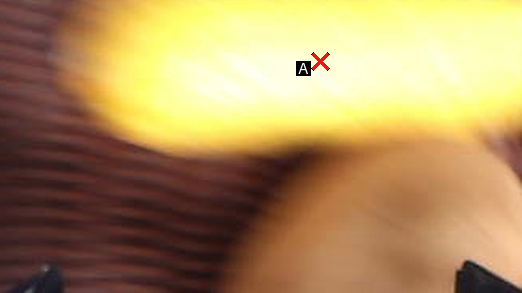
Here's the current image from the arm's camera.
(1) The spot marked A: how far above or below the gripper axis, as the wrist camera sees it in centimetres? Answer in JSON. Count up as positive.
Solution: {"up_cm": 3.1}
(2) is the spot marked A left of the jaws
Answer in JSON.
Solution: {"result": false}
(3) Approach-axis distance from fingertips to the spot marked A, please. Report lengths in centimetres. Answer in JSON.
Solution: {"result_cm": 5.0}
